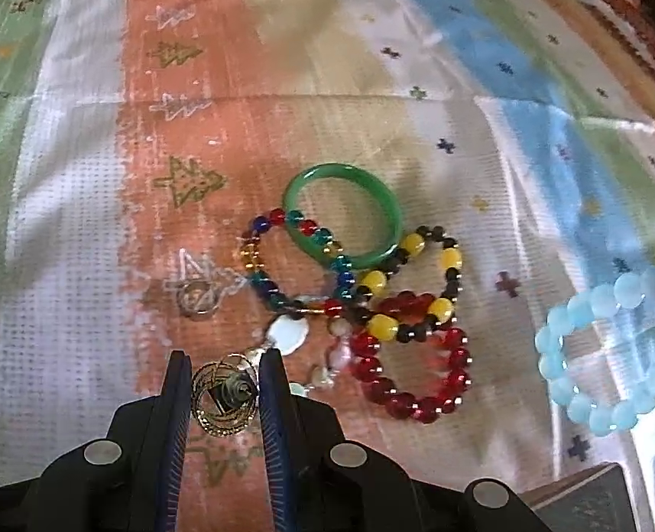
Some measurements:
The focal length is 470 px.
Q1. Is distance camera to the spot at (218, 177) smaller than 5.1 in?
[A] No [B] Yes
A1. [A] No

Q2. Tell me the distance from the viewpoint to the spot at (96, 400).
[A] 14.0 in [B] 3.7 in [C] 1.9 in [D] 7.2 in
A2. [D] 7.2 in

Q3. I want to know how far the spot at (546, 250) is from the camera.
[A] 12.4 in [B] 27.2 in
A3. [A] 12.4 in

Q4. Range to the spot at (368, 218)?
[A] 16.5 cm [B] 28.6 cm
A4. [B] 28.6 cm

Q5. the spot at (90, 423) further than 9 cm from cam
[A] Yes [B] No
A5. [A] Yes

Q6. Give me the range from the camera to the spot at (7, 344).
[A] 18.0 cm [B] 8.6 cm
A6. [A] 18.0 cm

